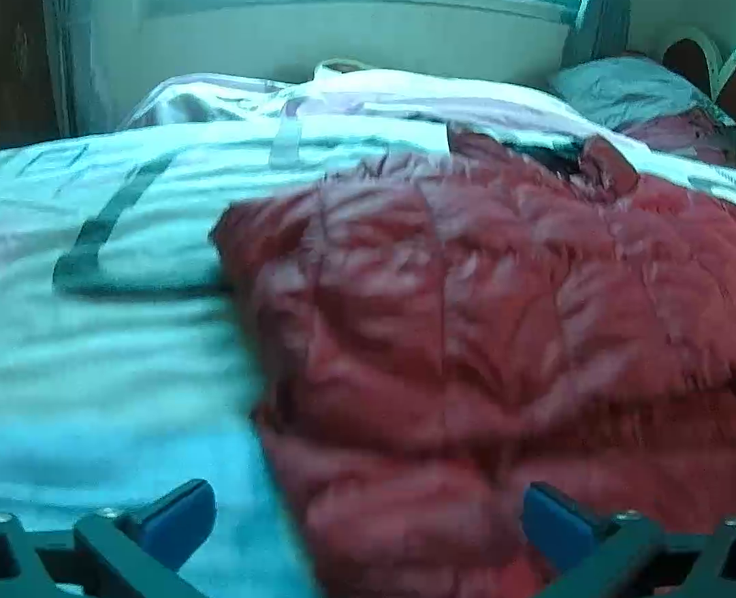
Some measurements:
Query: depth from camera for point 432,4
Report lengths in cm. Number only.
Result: 137.7
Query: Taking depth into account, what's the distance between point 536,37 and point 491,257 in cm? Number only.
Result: 158.1
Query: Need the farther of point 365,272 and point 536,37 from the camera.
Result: point 536,37
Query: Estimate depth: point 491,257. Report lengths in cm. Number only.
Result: 21.0
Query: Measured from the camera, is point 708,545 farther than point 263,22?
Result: No.
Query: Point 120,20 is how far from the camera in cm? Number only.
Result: 119.5
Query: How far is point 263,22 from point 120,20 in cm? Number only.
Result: 41.8
